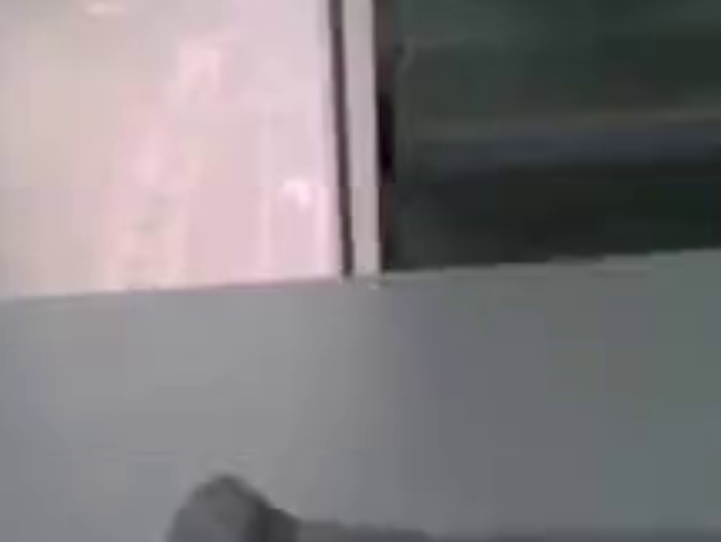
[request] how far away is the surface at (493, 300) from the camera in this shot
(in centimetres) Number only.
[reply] 57.6
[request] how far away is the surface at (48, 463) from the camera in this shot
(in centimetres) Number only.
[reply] 43.3
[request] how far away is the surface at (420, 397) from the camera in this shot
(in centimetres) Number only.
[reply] 48.1
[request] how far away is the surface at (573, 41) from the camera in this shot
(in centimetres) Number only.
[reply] 147.2
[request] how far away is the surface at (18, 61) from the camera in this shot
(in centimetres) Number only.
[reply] 166.5
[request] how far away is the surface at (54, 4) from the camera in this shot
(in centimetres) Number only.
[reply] 163.9
